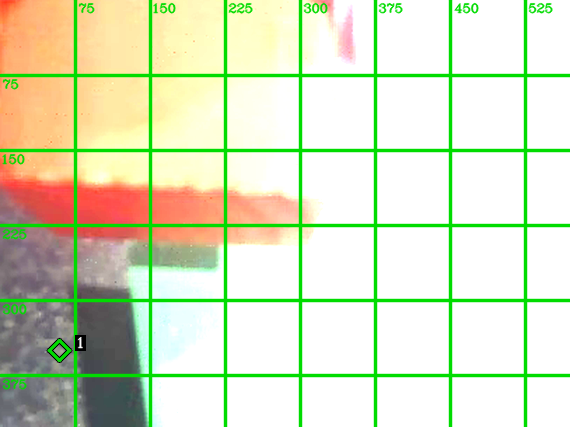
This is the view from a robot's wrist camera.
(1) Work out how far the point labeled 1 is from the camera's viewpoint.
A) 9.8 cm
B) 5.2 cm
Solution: A
